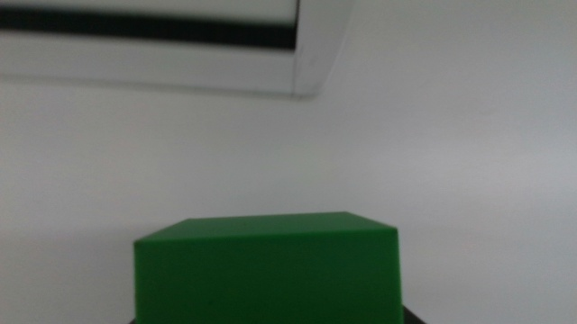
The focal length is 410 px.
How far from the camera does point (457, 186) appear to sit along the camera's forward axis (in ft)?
0.556

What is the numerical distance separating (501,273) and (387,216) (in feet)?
0.170

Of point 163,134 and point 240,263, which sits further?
point 163,134

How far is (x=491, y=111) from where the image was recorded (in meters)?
0.170

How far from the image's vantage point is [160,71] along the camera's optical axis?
0.172m

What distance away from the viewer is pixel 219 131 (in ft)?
0.560

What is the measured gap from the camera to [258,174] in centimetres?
17.0

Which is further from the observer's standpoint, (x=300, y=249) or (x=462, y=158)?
(x=462, y=158)

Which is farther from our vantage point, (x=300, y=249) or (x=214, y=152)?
(x=214, y=152)

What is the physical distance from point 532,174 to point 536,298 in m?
0.051

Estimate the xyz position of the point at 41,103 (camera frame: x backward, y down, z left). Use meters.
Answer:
(-0.172, -0.025, 0.105)

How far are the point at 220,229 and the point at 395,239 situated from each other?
5.0 cm

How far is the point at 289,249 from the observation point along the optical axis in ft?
0.334

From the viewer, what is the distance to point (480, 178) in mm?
169

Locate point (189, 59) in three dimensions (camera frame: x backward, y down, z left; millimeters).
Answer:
(-171, -44, 43)

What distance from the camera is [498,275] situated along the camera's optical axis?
16.8 cm

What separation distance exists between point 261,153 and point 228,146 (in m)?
0.014

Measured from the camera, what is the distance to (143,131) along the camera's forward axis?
0.171 metres

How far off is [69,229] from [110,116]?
50 millimetres

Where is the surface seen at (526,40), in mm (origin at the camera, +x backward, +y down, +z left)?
(-170, -52, -97)

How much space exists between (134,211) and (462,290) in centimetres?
13.9
